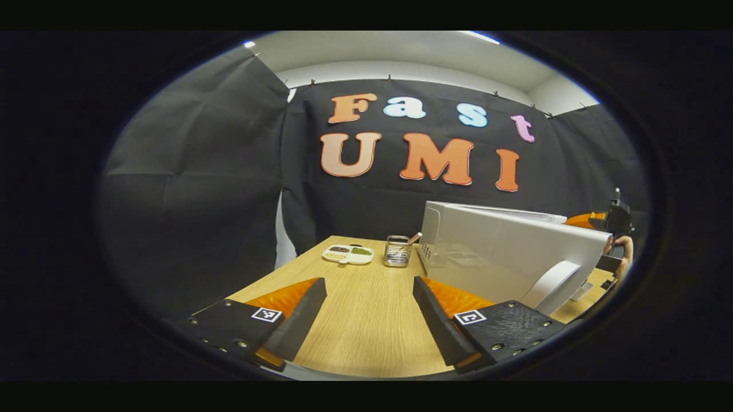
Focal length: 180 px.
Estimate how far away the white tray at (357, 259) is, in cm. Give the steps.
Physical size ≈ 17.4 cm
Opposite edges: (322, 252), (373, 256)
Apparent size = √((373 − 322)² + (256 − 252)²) = 51 px
Depth = focal length × physical size ÷ apparent size = 180 × 17.4 ÷ 51 = 61.4 cm
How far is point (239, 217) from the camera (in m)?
0.768
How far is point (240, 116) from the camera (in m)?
0.677
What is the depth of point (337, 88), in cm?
100.7
